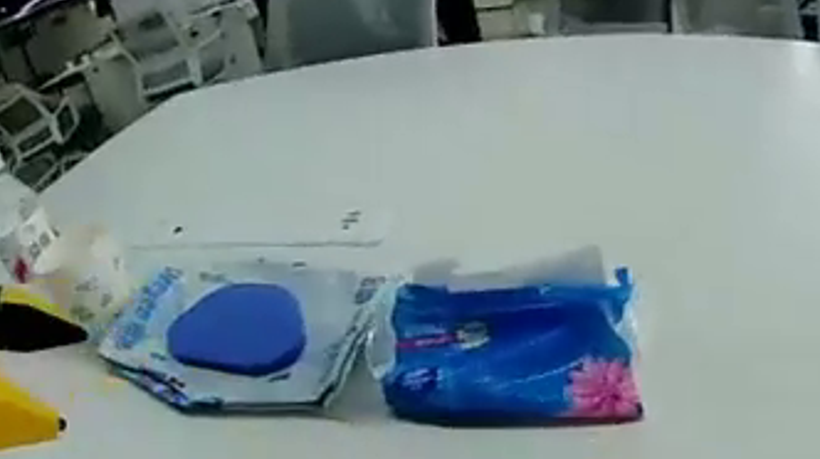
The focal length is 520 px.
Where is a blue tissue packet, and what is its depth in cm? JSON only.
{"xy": [512, 354], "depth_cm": 25.8}
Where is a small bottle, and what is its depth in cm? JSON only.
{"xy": [25, 238], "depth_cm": 36.2}
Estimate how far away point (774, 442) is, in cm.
20.0
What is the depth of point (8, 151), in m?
3.226
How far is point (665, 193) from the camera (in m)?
0.391
